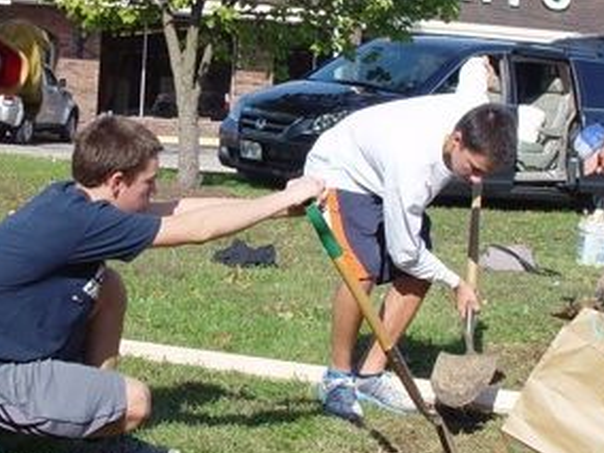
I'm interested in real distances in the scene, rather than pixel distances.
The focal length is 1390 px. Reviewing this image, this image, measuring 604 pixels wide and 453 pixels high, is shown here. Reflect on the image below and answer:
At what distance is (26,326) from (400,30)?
1204 cm

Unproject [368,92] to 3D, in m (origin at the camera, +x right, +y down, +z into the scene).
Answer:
(0.67, -1.34, 13.94)

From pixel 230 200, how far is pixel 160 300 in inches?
134

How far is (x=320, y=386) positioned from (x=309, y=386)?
18 centimetres

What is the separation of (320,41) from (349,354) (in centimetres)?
991

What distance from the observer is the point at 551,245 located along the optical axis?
39.7 feet

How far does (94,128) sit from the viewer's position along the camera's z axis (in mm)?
4059

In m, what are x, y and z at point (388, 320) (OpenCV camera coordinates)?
(0.34, 0.37, 5.60)

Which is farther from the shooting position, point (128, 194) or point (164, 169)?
point (164, 169)

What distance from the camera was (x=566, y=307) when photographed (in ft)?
27.0

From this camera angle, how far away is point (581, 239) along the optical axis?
439 inches

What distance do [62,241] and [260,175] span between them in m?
10.6

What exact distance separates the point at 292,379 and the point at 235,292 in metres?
2.09

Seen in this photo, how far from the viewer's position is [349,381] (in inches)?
208

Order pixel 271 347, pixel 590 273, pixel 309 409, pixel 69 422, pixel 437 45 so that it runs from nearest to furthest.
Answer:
pixel 69 422
pixel 309 409
pixel 271 347
pixel 590 273
pixel 437 45

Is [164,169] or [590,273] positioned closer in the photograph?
[590,273]

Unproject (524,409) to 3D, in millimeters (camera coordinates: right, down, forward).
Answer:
(636, 525, 4036)

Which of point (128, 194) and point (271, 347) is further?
point (271, 347)

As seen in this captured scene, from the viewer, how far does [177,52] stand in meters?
15.0

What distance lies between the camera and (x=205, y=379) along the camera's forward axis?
214 inches

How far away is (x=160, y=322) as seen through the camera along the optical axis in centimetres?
655

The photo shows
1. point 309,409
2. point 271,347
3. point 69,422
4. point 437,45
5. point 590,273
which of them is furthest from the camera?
point 437,45

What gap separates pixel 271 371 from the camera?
18.6ft
